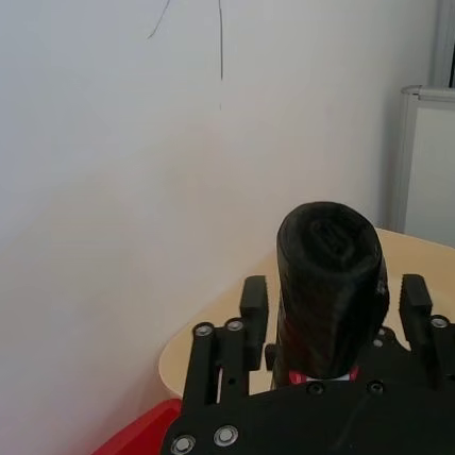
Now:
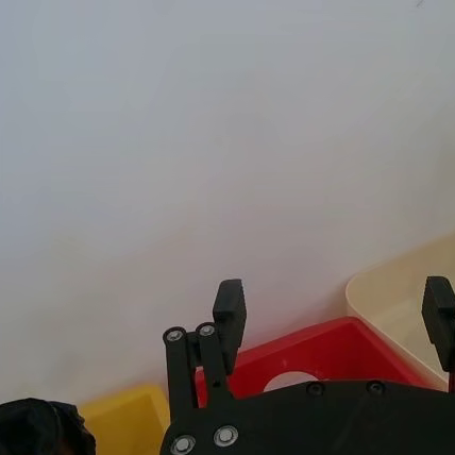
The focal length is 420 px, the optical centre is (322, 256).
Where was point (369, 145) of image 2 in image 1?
[138, 204]
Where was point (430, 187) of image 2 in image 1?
[229, 224]
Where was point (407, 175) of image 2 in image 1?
[198, 221]
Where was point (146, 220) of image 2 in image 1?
out of view
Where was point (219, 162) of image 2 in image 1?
out of view
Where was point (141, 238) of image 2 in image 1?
out of view
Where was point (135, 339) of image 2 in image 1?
out of view
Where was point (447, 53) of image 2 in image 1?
[206, 83]
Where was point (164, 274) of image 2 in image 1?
out of view
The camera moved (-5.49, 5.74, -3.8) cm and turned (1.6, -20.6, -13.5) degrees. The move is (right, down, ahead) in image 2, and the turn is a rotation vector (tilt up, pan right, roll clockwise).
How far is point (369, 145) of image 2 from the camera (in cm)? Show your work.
Same point in image 1: (138, 204)
Lens distortion: small
Without the rotation = (138, 204) rotated by (-1.6, 20.6, 13.5) degrees = (313, 198)
Shift in x = 313 − 369 = -56 px
Pixels from centre = 313 − 322 = -9 px
Depth = (focal length × move right − pixels from centre × move ahead) / shift = (420 × (-5.49) − (-9) × (-3.8)) / (-56) = (-2305.8 − 34.2) / (-56) = -2340 / (-56) = 41.8 cm
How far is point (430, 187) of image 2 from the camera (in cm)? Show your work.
Same point in image 1: (229, 224)
Lens distortion: small
Without the rotation = (229, 224) rotated by (-1.6, 20.6, 13.5) degrees = (389, 233)
Shift in y = 233 − 187 = 46 px
Pixels from centre = 233 − 256 = -23 px
Depth = (focal length × move down − pixels from centre × move ahead) / shift = (420 × 5.74 − (-23) × (-3.8)) / 46 = (2410.8 − 87.4) / 46 = 2323.4 / 46 = 50.5 cm
